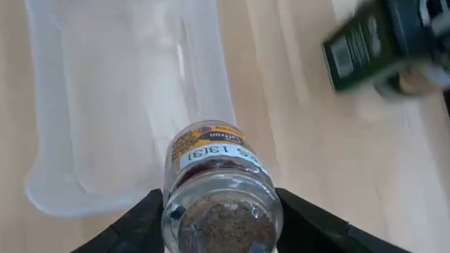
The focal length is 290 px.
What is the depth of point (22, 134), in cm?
25.6
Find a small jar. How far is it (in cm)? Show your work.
Pixel: (222, 219)
Opposite edges: (164, 199), (278, 199)
Apparent size = 278 - 164 = 114 px
Physical size ≈ 3.3 cm
Distance = focal length · physical size / apparent size = 290 · 3.3 / 114 = 8.4 cm
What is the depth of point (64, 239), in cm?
24.9
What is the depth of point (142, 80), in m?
0.271
